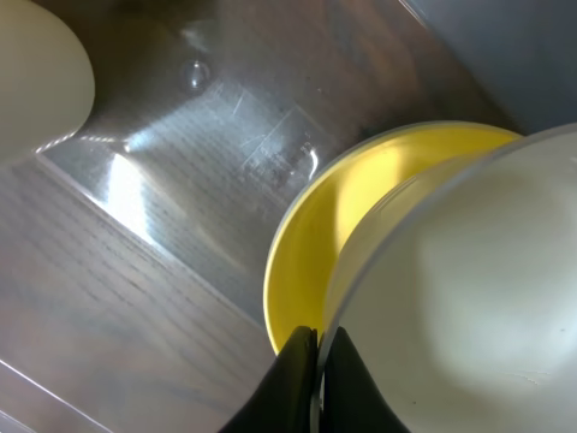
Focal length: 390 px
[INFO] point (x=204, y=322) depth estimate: 0.215 m
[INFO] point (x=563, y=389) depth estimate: 0.121 m
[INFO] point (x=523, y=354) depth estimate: 0.127 m
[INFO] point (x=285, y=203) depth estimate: 0.189 m
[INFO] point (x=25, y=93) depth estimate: 0.123 m
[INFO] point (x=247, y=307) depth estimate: 0.209 m
